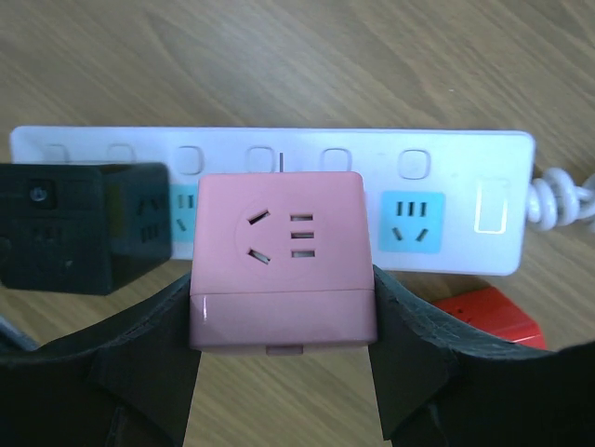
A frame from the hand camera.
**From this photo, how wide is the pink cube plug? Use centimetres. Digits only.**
6

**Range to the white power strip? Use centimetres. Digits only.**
19

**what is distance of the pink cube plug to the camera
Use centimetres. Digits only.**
12

